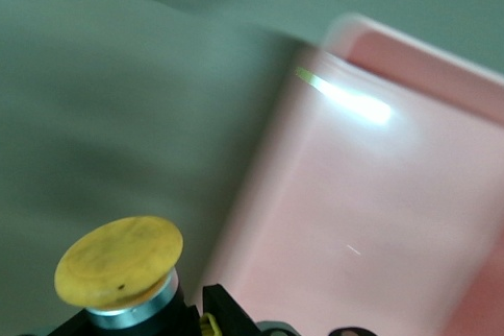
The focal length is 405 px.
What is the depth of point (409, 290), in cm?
36.4
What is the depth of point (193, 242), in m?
0.355
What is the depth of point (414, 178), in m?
0.342
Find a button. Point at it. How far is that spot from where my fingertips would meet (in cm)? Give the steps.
Where the fingertips would meet: pixel (166, 298), depth ~ 16.4 cm
Button: pixel (120, 265), depth ~ 11.8 cm
Forward = object depth - fingertip depth = 11.8 - 16.4 = -4.6 cm
Right of the fingertips ~ -1.1 cm
Down from the fingertips ~ -2.7 cm
Total distance = sqrt(forward**2 + right**2 + down**2) = sqrt((-4.6)**2 + (-1.1)**2 + (-2.7)**2) = 5.4 cm
